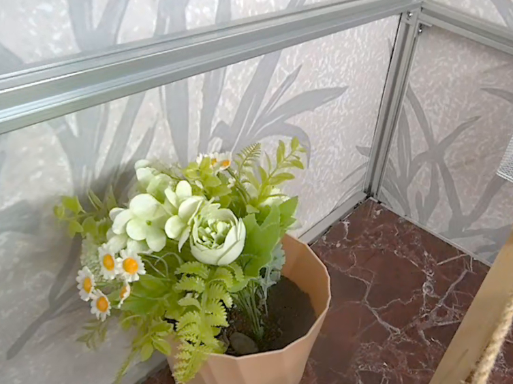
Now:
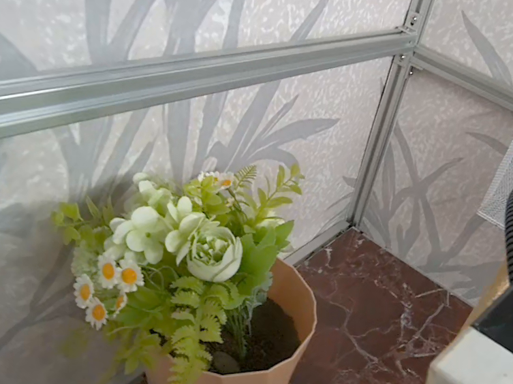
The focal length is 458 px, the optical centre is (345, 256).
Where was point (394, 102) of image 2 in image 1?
[404, 63]
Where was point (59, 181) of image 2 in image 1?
[62, 175]
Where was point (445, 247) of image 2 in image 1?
[466, 211]
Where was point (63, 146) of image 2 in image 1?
[61, 138]
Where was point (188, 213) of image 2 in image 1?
[187, 197]
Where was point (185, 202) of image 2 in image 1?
[184, 186]
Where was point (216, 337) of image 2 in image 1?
[221, 321]
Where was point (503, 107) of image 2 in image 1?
out of view
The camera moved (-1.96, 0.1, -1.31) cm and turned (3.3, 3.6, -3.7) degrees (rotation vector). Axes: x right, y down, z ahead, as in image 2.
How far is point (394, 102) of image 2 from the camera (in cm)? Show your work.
Match in image 1: (404, 63)
Lens distortion: small, but non-square pixels can throw off triangulation
Depth by eye: about 92.8 cm
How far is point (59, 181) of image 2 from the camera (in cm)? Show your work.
Match in image 1: (62, 175)
Lens distortion: small
With the camera's turn undone = (62, 175) rotated by (-3.3, -3.6, 3.7) degrees = (29, 180)
Parallax in x = 29 - 59 = -30 px
Pixels from centre = 29 - 345 = -316 px
Depth = (focal length * move right - pixels from centre * move ahead) / parallax = (458 * (-1.96) - (-316) * (-1.31)) / (-30) = (-897.68 - 413.96) / (-30) = -1311.64 / (-30) = 43.7 cm
